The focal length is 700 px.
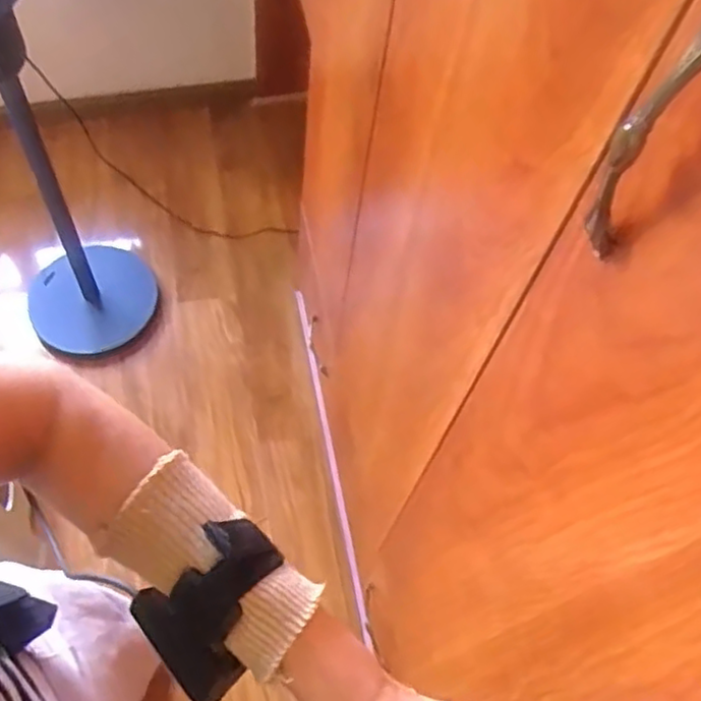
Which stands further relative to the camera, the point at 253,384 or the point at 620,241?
the point at 253,384

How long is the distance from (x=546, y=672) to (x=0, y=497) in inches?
41.06

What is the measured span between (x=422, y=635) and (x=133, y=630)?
0.34 metres

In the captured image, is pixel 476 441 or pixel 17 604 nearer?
pixel 17 604

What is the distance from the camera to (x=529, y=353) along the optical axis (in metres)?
0.49

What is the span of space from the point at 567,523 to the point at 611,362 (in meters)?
0.13

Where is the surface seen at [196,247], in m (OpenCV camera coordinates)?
(-0.419, -0.273, 1.839)

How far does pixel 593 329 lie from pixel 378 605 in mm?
836

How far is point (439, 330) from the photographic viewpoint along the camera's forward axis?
26.27 inches

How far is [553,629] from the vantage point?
0.50 m

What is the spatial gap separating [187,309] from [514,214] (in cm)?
135.7

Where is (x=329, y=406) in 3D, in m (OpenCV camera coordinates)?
(-0.048, 0.111, 1.356)

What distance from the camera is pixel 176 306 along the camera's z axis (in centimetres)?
174.6

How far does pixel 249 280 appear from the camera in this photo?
6.293ft

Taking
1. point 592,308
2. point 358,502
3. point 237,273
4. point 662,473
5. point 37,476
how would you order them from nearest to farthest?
point 37,476 → point 662,473 → point 592,308 → point 358,502 → point 237,273

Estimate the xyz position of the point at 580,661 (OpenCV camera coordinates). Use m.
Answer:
(0.146, 0.203, 0.468)

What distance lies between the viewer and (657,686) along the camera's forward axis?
0.38 metres

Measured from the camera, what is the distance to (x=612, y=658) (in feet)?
1.40

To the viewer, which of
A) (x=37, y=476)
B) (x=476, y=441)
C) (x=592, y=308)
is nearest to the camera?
(x=37, y=476)

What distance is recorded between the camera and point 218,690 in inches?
14.26

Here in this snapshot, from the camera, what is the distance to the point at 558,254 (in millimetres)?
437

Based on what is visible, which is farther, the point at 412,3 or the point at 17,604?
the point at 412,3

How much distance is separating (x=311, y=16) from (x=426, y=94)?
67.9 centimetres
